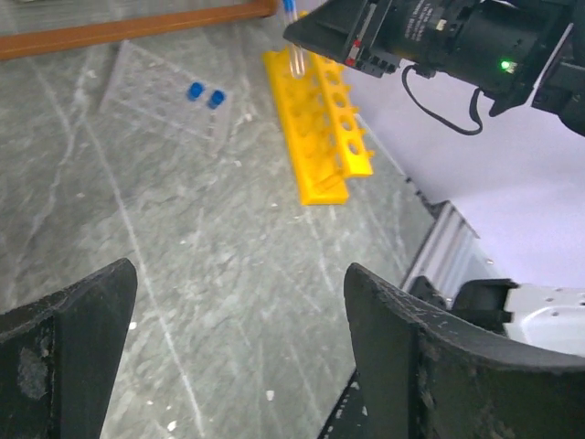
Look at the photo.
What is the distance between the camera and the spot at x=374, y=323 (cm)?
11.3 centimetres

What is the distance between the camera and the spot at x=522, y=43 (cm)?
28.2 centimetres

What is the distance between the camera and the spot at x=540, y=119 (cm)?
59.0 centimetres

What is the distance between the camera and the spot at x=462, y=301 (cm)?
47.4 centimetres

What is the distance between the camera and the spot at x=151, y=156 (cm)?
41.3 centimetres

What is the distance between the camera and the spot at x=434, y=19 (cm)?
30.6 centimetres

